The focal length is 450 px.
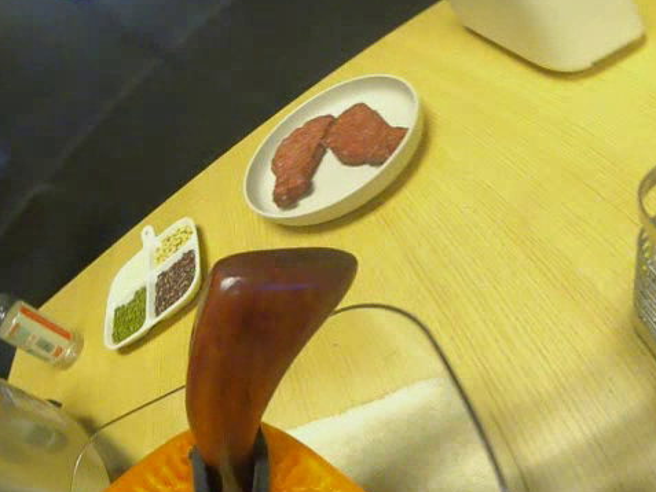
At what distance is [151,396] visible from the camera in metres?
0.372

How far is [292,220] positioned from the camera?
395 mm

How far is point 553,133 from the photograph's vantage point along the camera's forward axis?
0.308 m

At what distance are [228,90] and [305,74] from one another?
0.124 m

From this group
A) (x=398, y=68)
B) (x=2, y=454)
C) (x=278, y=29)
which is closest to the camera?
(x=2, y=454)

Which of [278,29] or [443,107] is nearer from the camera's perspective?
[443,107]

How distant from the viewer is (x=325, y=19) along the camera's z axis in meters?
0.598

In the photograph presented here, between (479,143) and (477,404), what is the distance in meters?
0.240

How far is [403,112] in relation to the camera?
0.427 m

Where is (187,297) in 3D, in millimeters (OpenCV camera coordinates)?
(-142, 61, 429)

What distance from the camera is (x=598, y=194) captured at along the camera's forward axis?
0.255m

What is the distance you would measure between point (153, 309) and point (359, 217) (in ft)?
0.828

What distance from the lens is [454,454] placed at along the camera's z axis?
8.13 inches

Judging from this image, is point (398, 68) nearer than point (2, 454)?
No

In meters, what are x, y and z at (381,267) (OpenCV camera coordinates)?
(0.041, 0.018, 0.330)

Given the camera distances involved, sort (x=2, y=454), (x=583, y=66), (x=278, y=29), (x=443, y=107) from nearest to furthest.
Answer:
(x=2, y=454), (x=583, y=66), (x=443, y=107), (x=278, y=29)

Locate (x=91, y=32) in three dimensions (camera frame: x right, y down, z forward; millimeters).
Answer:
(-323, -358, 498)

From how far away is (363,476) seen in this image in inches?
8.78

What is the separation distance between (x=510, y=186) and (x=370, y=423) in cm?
21.0

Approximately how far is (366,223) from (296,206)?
0.093m

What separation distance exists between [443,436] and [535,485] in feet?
0.214

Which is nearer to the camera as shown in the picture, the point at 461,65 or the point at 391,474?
the point at 391,474

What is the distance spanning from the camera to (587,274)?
229 mm
